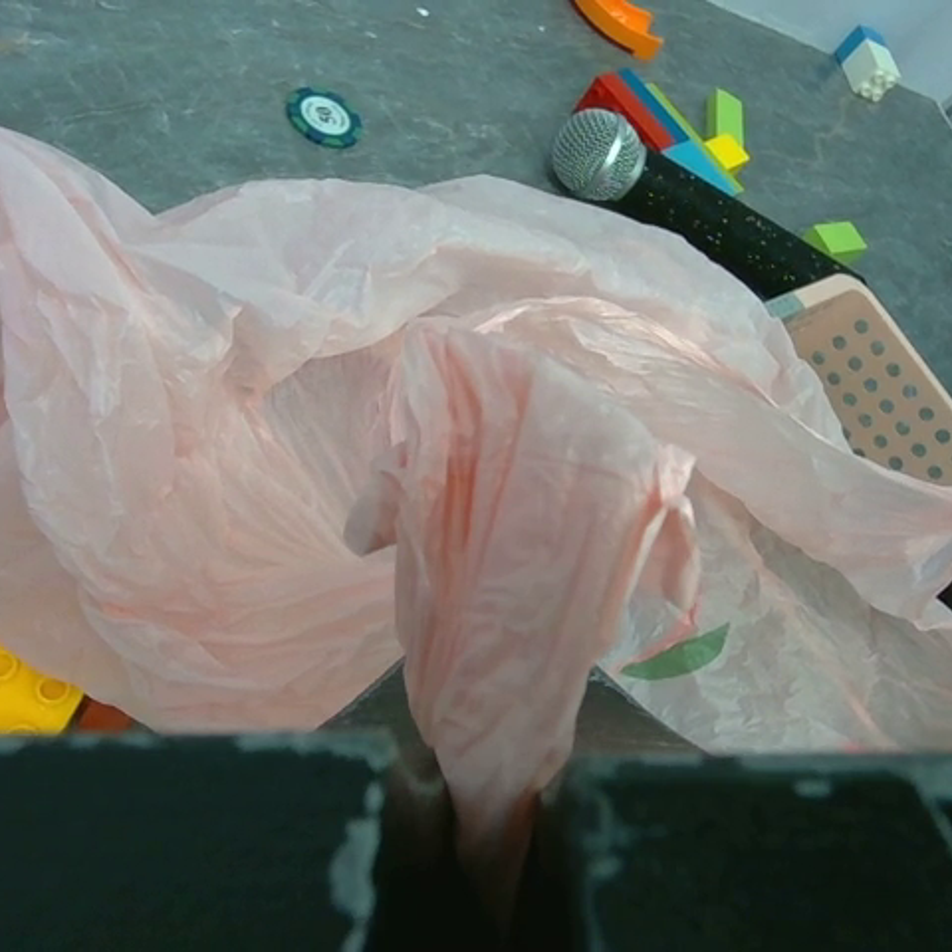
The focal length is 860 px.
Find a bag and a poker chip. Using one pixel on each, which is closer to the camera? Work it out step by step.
Bag: at (282, 435), depth ≈ 19.9 cm
Poker chip: at (324, 118), depth ≈ 44.7 cm
Compare the depths: 19.9 < 44.7
Closer: bag
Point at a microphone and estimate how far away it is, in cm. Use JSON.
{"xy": [621, 177], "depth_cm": 49.6}
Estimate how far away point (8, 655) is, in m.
0.24
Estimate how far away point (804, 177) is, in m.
0.68
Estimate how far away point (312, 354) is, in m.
0.19
